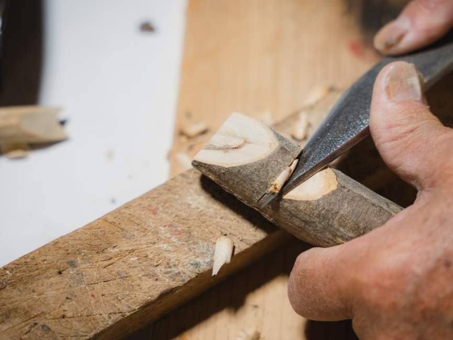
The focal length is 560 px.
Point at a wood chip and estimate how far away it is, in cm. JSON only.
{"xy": [222, 253], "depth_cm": 18.2}
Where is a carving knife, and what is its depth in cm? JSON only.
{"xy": [360, 97], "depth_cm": 19.5}
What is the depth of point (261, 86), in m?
0.258
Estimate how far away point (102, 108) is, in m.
0.255
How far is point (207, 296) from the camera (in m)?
0.214
